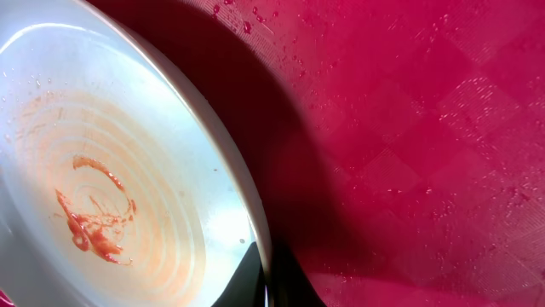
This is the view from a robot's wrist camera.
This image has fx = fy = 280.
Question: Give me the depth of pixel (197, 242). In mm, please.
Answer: That's 104 millimeters.

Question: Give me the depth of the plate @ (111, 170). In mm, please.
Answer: That's 108 millimeters.

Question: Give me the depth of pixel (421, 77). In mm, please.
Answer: That's 65 millimeters.

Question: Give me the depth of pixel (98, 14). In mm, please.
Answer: That's 84 millimeters.

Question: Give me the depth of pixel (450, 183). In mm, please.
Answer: That's 70 millimeters.

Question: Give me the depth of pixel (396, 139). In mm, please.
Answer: That's 72 millimeters.

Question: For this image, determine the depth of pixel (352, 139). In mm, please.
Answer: 76 millimeters.

